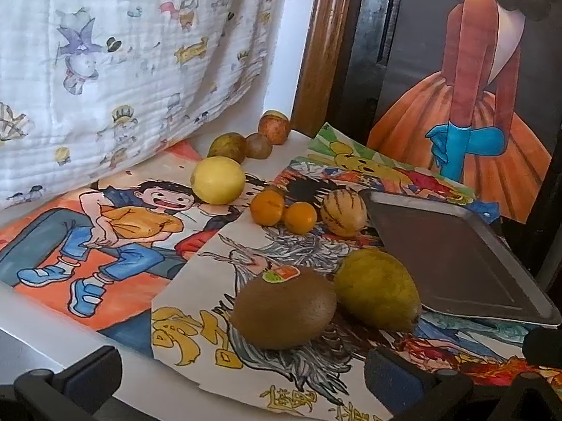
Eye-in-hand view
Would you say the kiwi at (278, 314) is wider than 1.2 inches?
Yes
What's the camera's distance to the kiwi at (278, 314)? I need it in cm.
21.2 centimetres
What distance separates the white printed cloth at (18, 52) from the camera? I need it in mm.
207 millimetres
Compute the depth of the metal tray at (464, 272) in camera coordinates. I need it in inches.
15.0 inches
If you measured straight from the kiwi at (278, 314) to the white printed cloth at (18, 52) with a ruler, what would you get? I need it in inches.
9.9 inches
